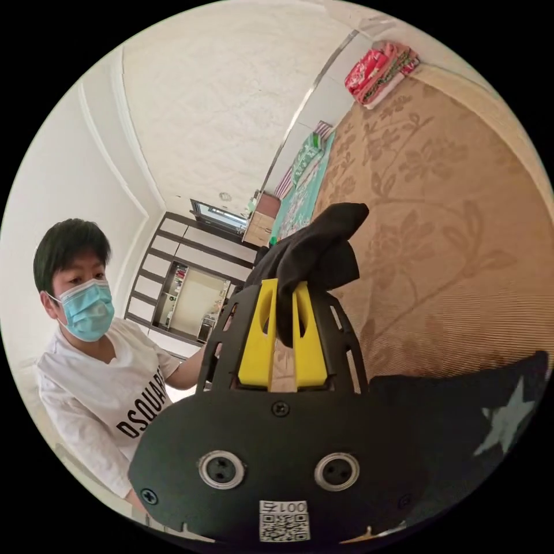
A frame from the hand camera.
Q: Tell me the distance between the camera and point x=401, y=337.
A: 0.206 m
Q: What's the z-distance of point x=389, y=292 from the camera?
A: 0.262 m
Q: is point x=184, y=248 closer than 8 m to the camera
A: yes
